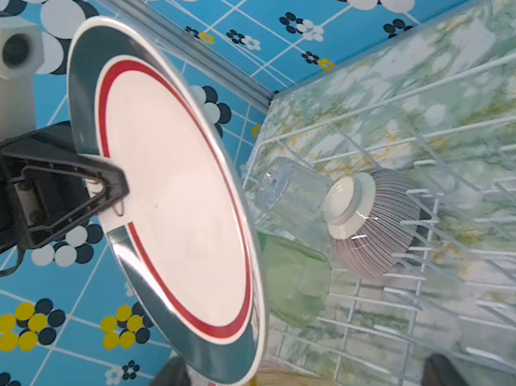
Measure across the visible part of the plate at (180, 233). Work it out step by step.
Physical size: about 17.5 cm
Edges: (92, 18), (244, 381)
Size in the image = sqrt((244 - 92)^2 + (381 - 18)^2) = 394 px
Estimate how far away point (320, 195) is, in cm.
51.3
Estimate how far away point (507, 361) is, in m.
0.317
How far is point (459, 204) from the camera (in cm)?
42.6
